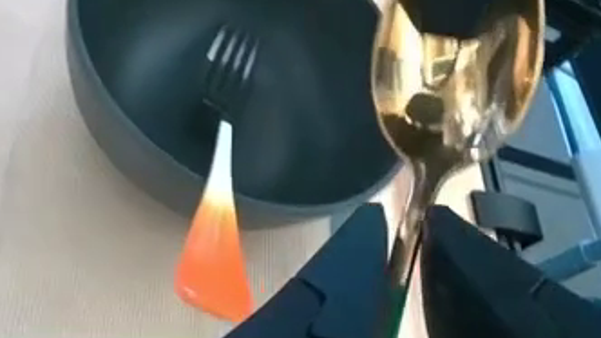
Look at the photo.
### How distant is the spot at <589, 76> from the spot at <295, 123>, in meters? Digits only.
2.13

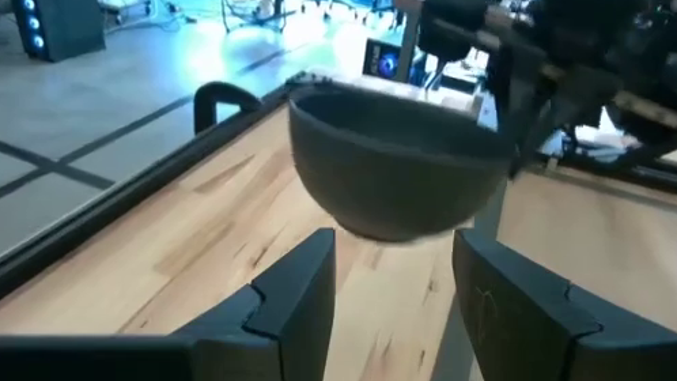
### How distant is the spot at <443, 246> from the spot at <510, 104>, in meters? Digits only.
0.21

